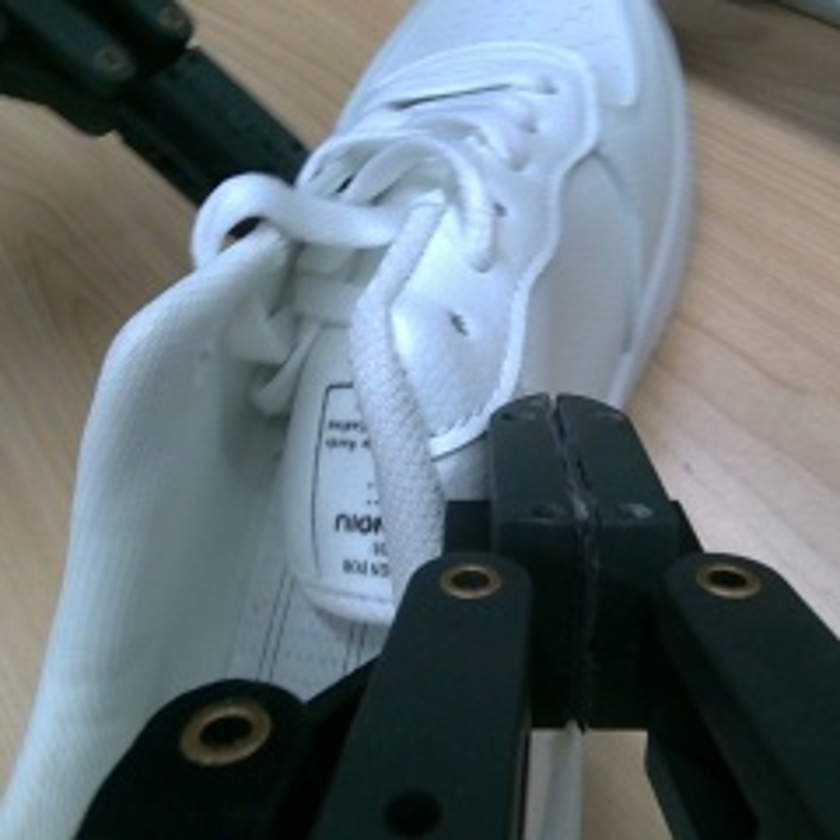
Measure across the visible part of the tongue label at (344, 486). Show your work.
Actual size ≈ 3.8 cm
Edge pixels: (335, 387), (355, 589)
Size in pixels = √((355 - 335)² + (589 - 387)²) = 203 px
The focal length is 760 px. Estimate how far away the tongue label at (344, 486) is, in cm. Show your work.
Distance = focal length × actual size / size in pixels = 760 × 3.8 / 203 = 14.2 cm
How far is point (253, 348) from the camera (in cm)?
14.0
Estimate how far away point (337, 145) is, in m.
0.163
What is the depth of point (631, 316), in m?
0.180
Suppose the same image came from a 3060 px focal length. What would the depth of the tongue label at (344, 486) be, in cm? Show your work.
Distance = focal length × actual size / size in pixels = 3060 × 3.8 / 203 = 57.3 cm
